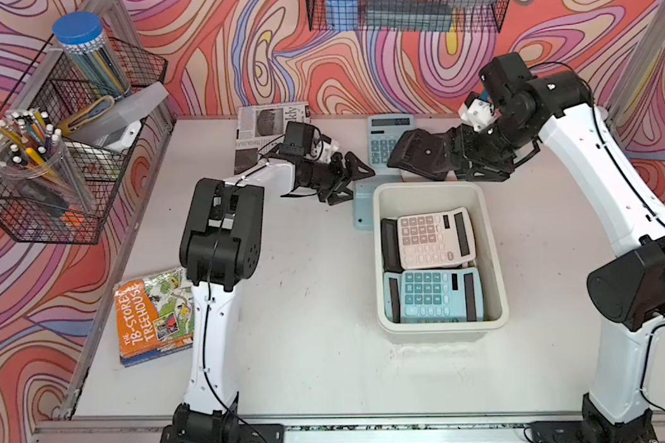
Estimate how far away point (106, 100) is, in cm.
77.5
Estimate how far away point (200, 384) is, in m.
0.640
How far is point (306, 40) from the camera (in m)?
1.096
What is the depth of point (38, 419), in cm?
77.6
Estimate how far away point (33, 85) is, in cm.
74.9
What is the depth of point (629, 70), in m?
1.186
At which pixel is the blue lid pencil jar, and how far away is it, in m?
(82, 34), 0.703 m
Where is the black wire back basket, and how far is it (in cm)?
(336, 2), 80.9 cm
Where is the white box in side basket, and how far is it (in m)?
(117, 128), 0.738 m
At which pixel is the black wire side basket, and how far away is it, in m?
(51, 165), 0.626 m
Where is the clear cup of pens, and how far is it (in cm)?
(28, 149), 57.1 cm
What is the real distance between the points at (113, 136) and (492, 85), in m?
0.596
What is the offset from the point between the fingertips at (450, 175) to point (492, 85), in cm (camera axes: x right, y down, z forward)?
3.9, -13.7, -13.3
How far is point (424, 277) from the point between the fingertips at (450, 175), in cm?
20.6
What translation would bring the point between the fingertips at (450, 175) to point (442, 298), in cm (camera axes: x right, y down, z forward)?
-0.9, 22.4, 2.9
